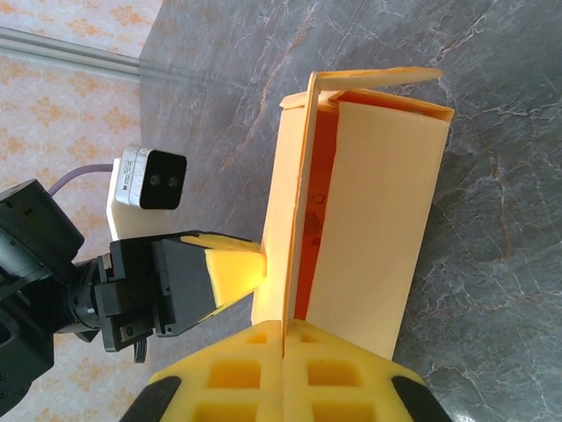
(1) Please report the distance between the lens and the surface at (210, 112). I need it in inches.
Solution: 15.0 in.
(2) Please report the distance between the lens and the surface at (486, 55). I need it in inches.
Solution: 5.5 in.
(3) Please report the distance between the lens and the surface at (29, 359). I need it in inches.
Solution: 9.4 in.
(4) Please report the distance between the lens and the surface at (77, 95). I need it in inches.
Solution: 26.8 in.
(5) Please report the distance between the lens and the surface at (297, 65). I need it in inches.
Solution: 9.8 in.
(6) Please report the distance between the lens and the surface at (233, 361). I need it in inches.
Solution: 2.8 in.
